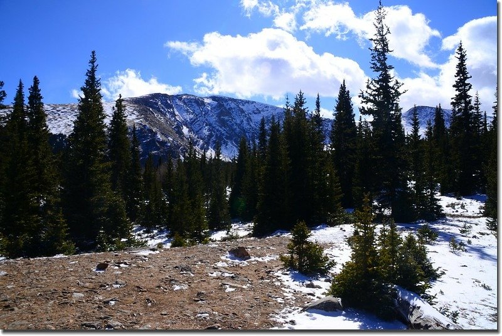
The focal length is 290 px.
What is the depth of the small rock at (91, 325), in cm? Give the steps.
Edges: (80, 325), (100, 326)
Real size ≈ 38.2 cm
Apparent size = √((100 - 80)² + (326 - 325)²) = 20 px
Distance = focal length · real size / apparent size = 290 · 38.2 / 20 = 553.9 cm
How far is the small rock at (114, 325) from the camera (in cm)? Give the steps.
Edges: (105, 325), (122, 324)
Real size ≈ 32.1 cm
Apparent size = √((122 - 105)² + (325 - 324)²) = 17 px
Distance = focal length · real size / apparent size = 290 · 32.1 / 17 = 547.6 cm
